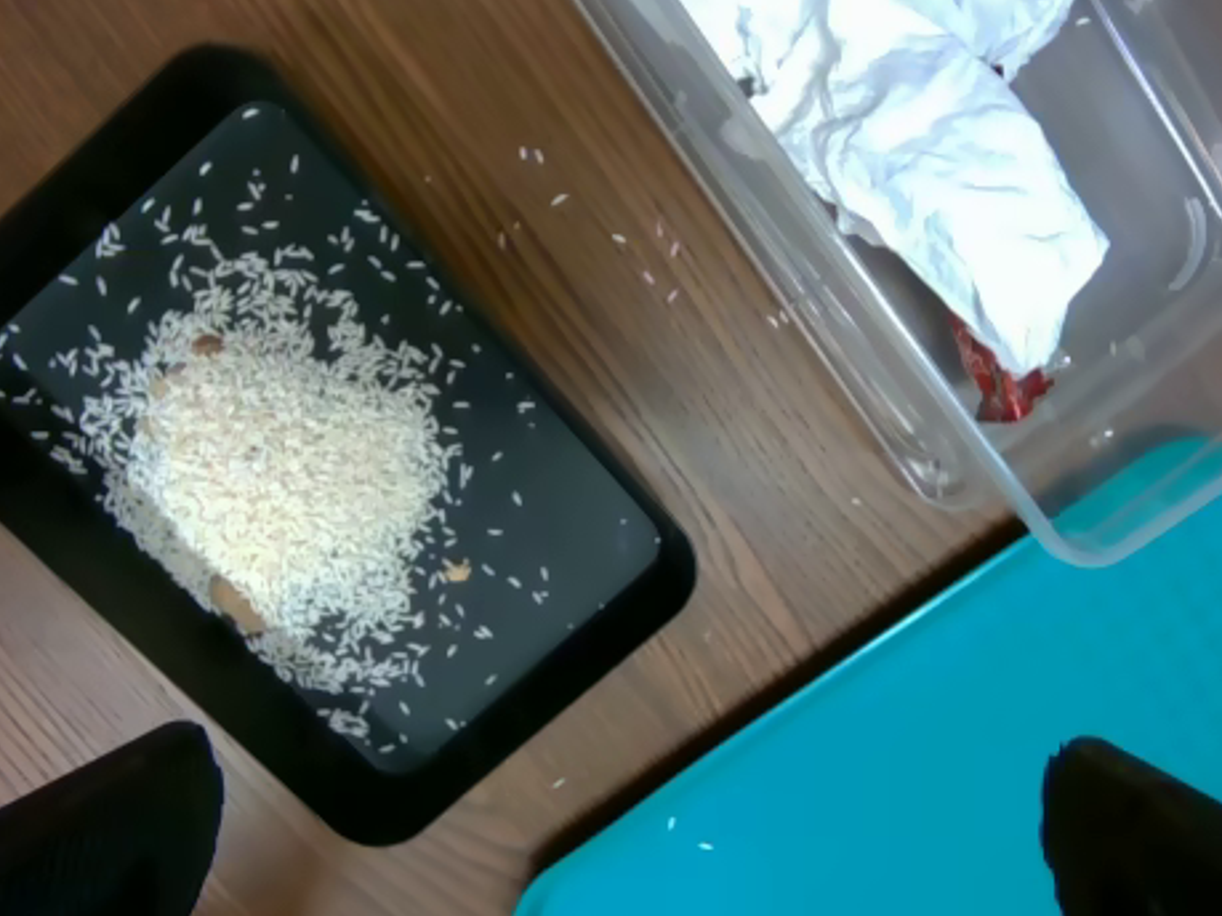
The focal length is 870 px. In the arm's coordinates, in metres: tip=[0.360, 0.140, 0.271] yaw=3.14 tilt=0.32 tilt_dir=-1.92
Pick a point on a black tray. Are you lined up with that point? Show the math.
Black tray: at (589, 528)
Spot straight below the gripper: (564, 442)
Gap right in the picture ~ 0.010 m
Gap up in the picture ~ -0.037 m
Picture right, in the arm's axes = (cos(yaw), sin(yaw)) = (cos(3.14), sin(3.14)) = (-1.000, 0.002)
Picture up, in the arm's axes = (-sin(yaw), cos(yaw)) = (-0.002, -1.000)
Move = gap right * picture right + gap up * picture up = 0.010 * (-1.000, 0.002) + (-0.037) * (-0.002, -1.000) = (-0.010, 0.037) m
Target = tip + move = (0.360, 0.140) + (-0.010, 0.037) = (0.350, 0.177) m
Length of the move = sqrt((-0.010)**2 + 0.037**2) = 0.038 m
Lined up (within 0.02 m)? 0.038 >= 0.02, so no
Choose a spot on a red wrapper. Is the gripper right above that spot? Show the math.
Red wrapper: at (1010, 392)
Spot straight below the gripper: (564, 442)
Gap right in the picture ~ 0.169 m
Gap up in the picture ~ 0.025 m
Picture right, in the arm's axes = (cos(yaw), sin(yaw)) = (cos(3.14), sin(3.14)) = (-1.000, 0.002)
Picture up, in the arm's axes = (-sin(yaw), cos(yaw)) = (-0.002, -1.000)
Move = gap right * picture right + gap up * picture up = 0.169 * (-1.000, 0.002) + 0.025 * (-0.002, -1.000) = (-0.169, -0.025) m
Target = tip + move = (0.360, 0.140) + (-0.169, -0.025) = (0.191, 0.115) m
Length of the move = sqrt((-0.169)**2 + (-0.025)**2) = 0.171 m
Lined up (within 0.02 m)? 0.171 >= 0.02, so no
